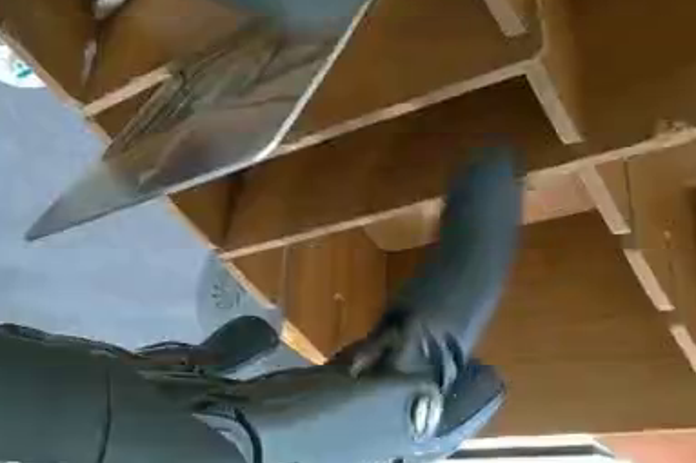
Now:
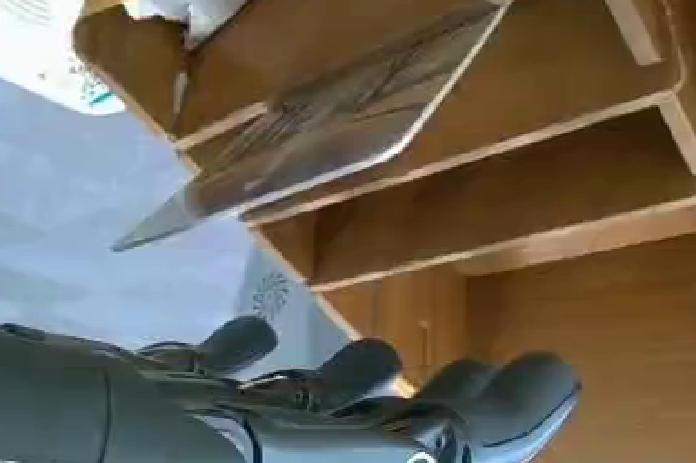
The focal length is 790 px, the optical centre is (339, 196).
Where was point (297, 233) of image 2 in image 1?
[208, 200]
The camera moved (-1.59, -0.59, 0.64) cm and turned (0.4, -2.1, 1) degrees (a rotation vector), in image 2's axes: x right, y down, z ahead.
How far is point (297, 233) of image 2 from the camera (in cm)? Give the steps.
Same point in image 1: (208, 200)
Lens distortion: small
Without the rotation = (208, 200) rotated by (-0.4, 2.1, -1) degrees = (238, 208)
Disparity in x = 238 − 297 = -59 px
Pixels from centre = 238 − 339 = -101 px
Depth = (focal length × move right − pixels from centre × move ahead) ÷ disparity = (790 × (-1.59) − (-101) × 0.64) ÷ (-59) = (-1256.1 − (-64.64)) ÷ (-59) = -1191.46 ÷ (-59) = 20.2 cm
